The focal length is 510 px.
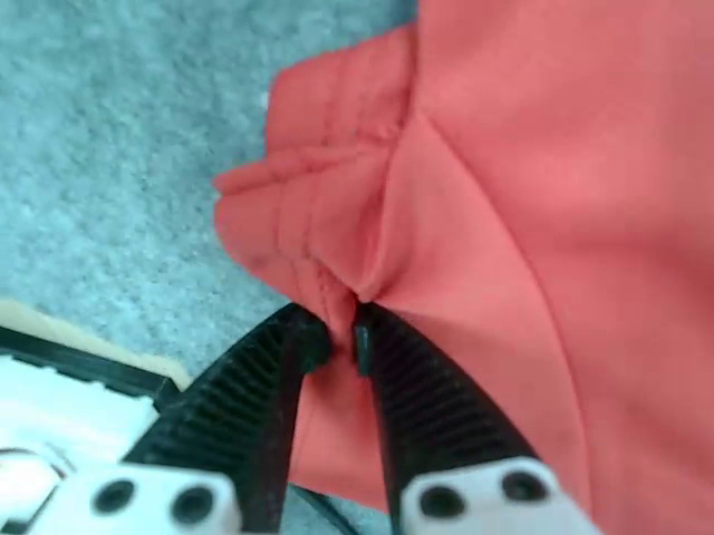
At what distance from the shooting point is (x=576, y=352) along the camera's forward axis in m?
0.115

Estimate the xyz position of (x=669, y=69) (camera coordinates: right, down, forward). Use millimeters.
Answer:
(51, -31, 81)

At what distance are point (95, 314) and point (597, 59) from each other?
132mm

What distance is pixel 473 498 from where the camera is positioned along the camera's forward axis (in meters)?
0.074

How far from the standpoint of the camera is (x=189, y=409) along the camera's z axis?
9.3cm

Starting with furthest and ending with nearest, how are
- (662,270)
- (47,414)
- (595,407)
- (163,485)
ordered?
(47,414)
(595,407)
(662,270)
(163,485)

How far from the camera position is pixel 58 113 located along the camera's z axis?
0.338 feet

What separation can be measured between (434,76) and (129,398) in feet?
0.409

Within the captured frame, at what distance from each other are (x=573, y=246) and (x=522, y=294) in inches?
0.57

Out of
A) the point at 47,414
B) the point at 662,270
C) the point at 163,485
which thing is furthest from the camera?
the point at 47,414

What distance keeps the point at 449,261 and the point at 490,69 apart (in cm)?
3.9

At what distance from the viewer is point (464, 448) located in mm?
85

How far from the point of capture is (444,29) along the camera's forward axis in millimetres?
82

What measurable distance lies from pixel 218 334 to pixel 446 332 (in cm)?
5.9

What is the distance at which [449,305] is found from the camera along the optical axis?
0.369ft

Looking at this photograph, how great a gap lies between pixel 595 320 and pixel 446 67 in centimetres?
6.3

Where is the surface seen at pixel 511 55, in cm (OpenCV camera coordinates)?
(2.6, -3.4, 8.3)

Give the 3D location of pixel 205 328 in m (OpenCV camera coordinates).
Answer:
(-0.038, 0.018, 0.132)

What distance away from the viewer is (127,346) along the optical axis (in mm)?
144

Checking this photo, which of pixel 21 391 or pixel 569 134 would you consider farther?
pixel 21 391

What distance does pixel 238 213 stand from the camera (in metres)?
0.108

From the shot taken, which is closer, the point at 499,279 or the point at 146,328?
the point at 499,279

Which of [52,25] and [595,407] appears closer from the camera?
[52,25]
